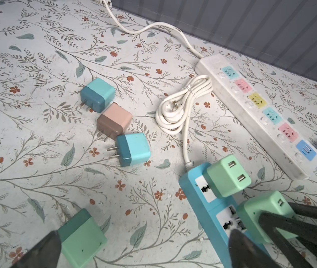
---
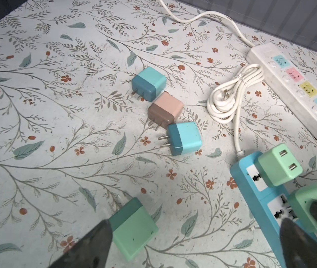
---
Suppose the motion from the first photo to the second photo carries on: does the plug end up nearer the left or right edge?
right
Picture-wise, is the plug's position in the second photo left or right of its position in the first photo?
right
